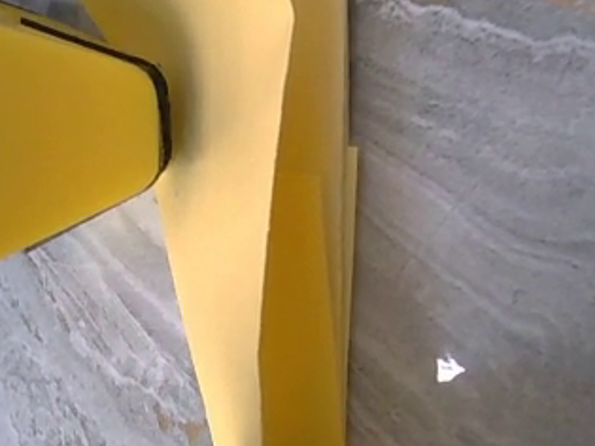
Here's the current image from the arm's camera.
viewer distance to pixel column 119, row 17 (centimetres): 10.4
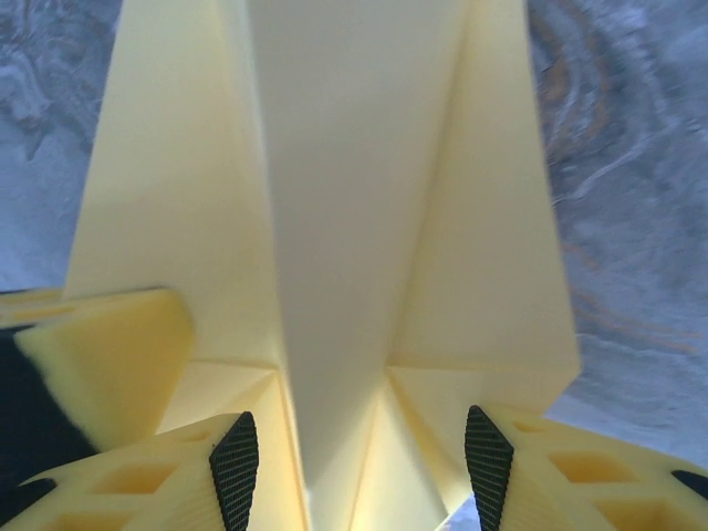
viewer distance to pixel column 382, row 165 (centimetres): 11.1
